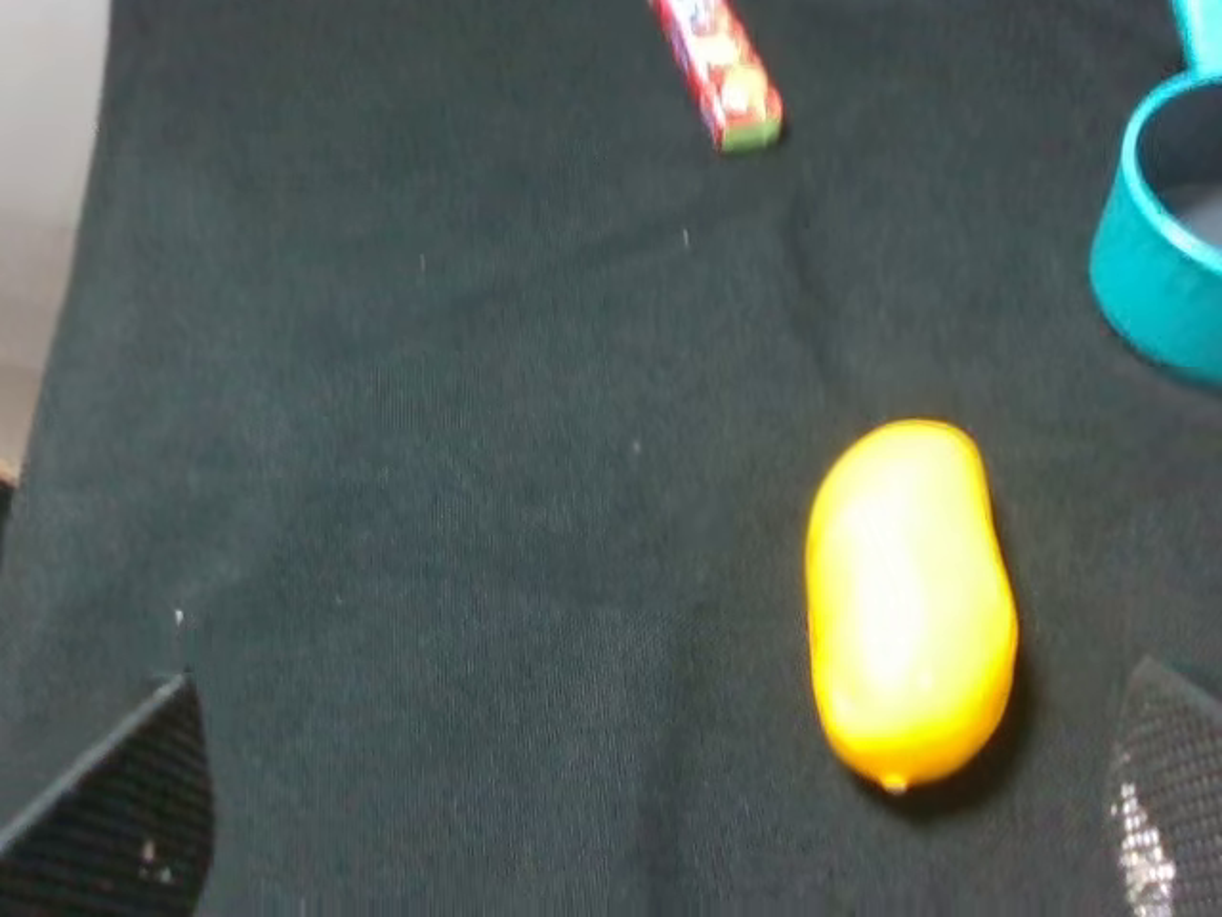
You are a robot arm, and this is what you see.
Input: Along whichever side is longest, how long is the mango?
A) 19 centimeters
B) 12 centimeters
Output: B) 12 centimeters
Input: Can I get the width of the mango?
A) 6 centimeters
B) 2 centimeters
C) 4 centimeters
Output: A) 6 centimeters
Input: How far does the camera sit from the mango?
A) 53 centimeters
B) 21 centimeters
C) 33 centimeters
D) 85 centimeters
Output: C) 33 centimeters
Input: Report the depth value at the pan.
A) 71 centimeters
B) 39 centimeters
Output: B) 39 centimeters
